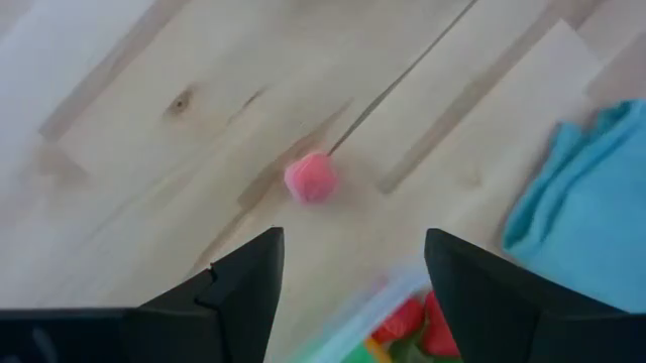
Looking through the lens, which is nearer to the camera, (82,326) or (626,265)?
(82,326)

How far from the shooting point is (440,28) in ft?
0.658

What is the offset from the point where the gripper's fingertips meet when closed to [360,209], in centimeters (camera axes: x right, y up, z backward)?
(1.2, 0.4, -9.8)

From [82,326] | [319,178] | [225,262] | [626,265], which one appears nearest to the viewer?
[82,326]

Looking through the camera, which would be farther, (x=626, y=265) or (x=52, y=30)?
(x=626, y=265)

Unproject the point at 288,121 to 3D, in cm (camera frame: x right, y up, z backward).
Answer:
(-2.3, 3.9, -19.9)

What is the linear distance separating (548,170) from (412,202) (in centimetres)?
9.2

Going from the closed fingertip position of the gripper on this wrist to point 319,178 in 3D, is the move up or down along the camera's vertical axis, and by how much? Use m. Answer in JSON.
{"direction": "up", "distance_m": 0.022}

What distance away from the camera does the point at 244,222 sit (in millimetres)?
203

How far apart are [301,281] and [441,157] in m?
0.120

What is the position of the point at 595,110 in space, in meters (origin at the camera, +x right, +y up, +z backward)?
(0.178, 0.049, -0.214)

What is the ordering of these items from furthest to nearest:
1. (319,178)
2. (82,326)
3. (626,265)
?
1. (626,265)
2. (319,178)
3. (82,326)

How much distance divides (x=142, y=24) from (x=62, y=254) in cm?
14.5

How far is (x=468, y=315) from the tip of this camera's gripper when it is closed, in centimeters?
4.1

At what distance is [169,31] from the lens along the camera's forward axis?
18.8cm

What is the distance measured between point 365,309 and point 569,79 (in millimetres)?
201

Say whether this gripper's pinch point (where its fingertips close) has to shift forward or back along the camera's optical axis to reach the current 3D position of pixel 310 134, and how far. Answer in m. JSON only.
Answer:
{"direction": "forward", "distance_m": 0.091}

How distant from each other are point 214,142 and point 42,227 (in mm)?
114

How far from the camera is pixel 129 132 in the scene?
0.629 ft

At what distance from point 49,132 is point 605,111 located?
13.65 inches

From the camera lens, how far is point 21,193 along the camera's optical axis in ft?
0.623

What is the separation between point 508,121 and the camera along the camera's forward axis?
210mm

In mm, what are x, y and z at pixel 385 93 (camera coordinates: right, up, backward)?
(37, 57, -202)

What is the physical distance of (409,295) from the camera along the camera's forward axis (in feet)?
0.709

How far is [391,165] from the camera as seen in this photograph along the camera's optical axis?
0.207 m

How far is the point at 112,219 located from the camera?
0.642 feet

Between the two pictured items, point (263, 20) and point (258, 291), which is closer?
point (258, 291)
